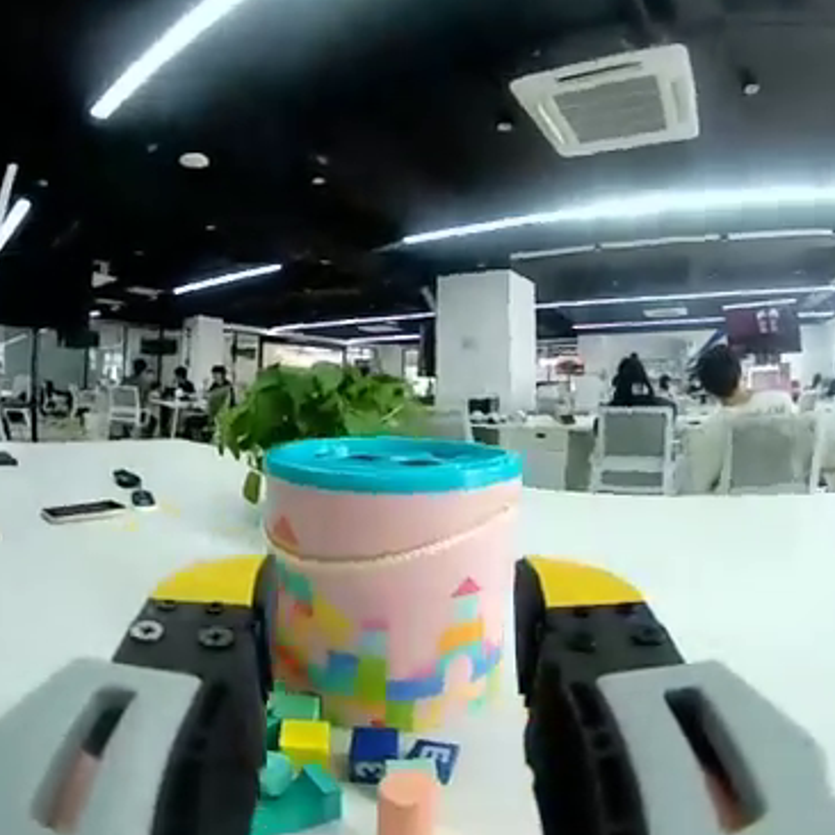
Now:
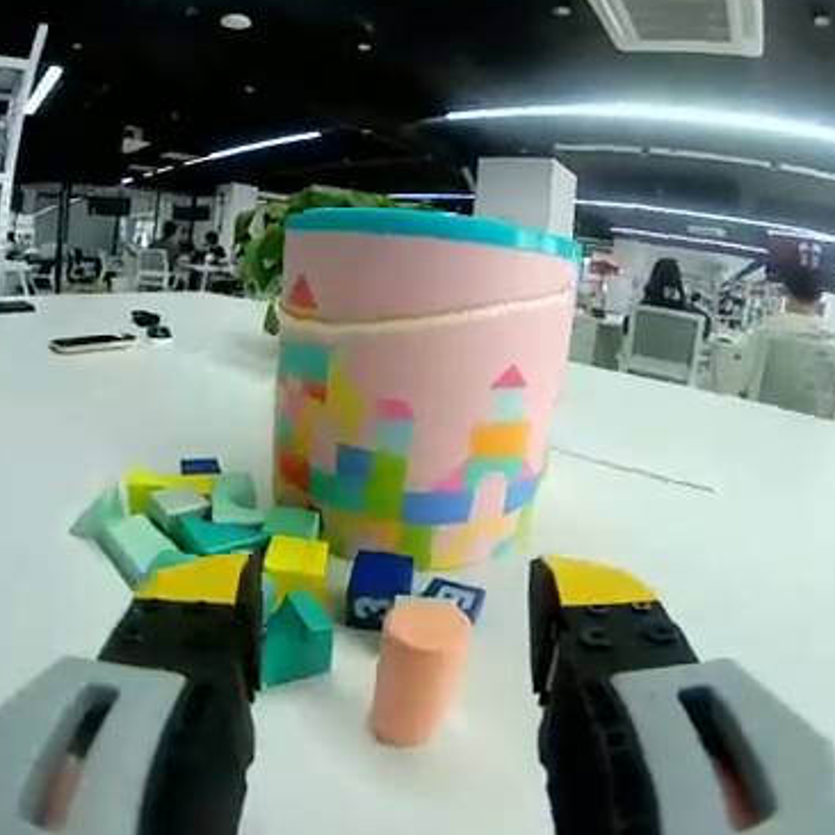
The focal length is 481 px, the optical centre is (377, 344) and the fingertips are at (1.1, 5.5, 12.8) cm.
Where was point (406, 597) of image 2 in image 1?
[394, 761]
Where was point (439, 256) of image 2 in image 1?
[400, 508]
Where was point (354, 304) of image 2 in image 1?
[331, 546]
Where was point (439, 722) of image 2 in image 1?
out of view
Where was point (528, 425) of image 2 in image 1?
[484, 617]
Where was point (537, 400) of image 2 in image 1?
[492, 595]
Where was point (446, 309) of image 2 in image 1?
[408, 547]
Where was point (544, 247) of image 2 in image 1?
[489, 479]
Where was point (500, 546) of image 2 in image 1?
[472, 703]
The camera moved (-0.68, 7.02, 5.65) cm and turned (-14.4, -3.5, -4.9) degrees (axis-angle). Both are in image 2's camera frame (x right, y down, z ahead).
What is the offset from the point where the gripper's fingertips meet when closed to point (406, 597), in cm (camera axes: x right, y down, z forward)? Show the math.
In image 1: (394, 761)
Lens distortion: too large to triangulate
Estimated depth ≈ 15.3 cm
Right of the camera ≈ 1.0 cm
Down from the camera ≈ 8.9 cm
From the fingertips = (right, down, depth) - fingertips = (1.0, 8.9, 15.3) - (1.1, 5.5, 12.8) = (-0.1, 3.4, 2.5) cm
Between the fingers? no
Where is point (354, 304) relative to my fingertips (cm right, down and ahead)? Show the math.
In image 1: (331, 546)
Lens distortion: too large to triangulate
Estimated depth ≈ 24.5 cm
Right of the camera = (x - centre x) * depth / focal length = (354 - 377) * 24.5 / 481 = -1.2 cm
Down from the camera = (y - centre y) * depth / focal length = (304 - 344) * 24.5 / 481 = -2.0 cm
From the fingertips = (right, down, depth) - fingertips = (-1.2, -2.0, 24.5) - (1.1, 5.5, 12.8) = (-2.3, -7.5, 11.7) cm
Between the fingers? no
